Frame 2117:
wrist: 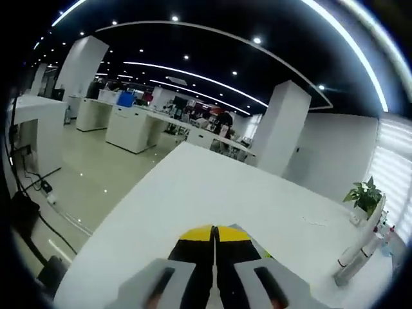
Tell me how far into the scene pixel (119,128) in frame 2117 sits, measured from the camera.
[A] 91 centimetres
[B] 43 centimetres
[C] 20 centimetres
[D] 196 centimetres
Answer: D
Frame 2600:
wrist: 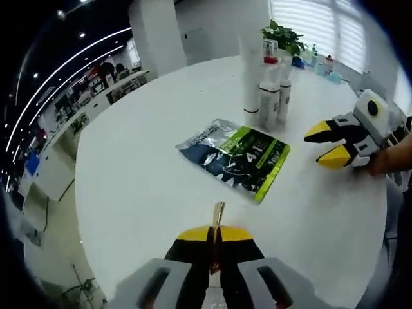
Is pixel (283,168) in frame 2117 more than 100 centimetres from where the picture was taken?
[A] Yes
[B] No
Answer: A
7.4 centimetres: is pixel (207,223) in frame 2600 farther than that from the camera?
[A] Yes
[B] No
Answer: A
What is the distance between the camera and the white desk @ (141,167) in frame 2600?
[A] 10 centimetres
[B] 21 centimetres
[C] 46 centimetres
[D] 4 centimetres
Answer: B
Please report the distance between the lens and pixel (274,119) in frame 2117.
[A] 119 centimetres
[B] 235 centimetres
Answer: B
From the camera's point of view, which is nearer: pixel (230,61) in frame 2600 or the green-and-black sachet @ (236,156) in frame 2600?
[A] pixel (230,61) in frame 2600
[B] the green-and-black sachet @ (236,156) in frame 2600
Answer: B
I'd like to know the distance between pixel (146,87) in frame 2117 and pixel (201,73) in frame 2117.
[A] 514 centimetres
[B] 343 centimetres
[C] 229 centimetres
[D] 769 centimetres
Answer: C
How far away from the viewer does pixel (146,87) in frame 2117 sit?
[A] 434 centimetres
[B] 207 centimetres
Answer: A
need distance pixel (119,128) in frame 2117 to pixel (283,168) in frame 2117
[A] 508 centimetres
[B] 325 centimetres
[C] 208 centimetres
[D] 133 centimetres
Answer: B
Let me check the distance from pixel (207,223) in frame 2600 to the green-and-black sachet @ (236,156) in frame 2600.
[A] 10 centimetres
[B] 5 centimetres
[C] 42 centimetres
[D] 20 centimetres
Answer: A
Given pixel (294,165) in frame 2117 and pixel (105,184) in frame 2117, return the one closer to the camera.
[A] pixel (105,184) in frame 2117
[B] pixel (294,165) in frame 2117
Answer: A
